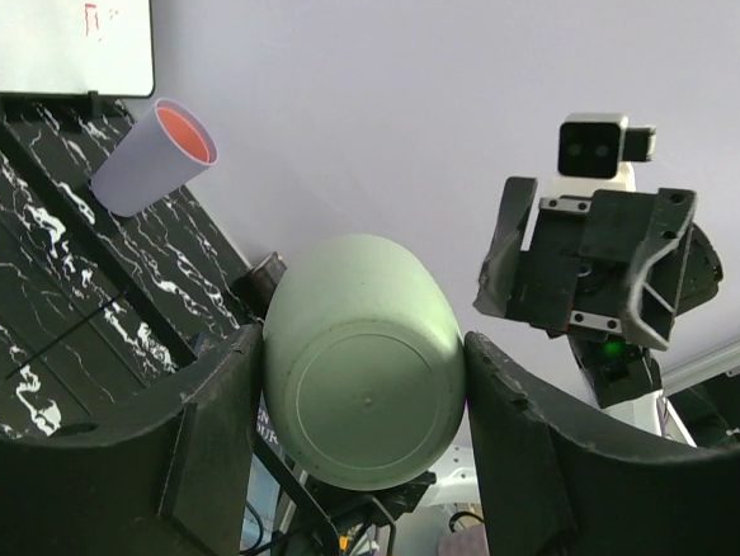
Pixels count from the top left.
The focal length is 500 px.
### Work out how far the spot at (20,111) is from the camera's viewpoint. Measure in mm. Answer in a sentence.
The camera is separated from the spot at (20,111) by 527 millimeters.

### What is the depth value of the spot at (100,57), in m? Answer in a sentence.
In this image, the depth of the spot at (100,57) is roughly 0.614 meters.

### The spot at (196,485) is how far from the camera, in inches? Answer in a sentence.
Seen from the camera, the spot at (196,485) lies at a depth of 3.1 inches.

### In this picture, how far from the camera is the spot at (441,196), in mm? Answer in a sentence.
Looking through the camera, the spot at (441,196) is about 768 millimeters away.

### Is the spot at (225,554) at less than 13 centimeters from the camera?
yes

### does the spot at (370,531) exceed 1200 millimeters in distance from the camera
no

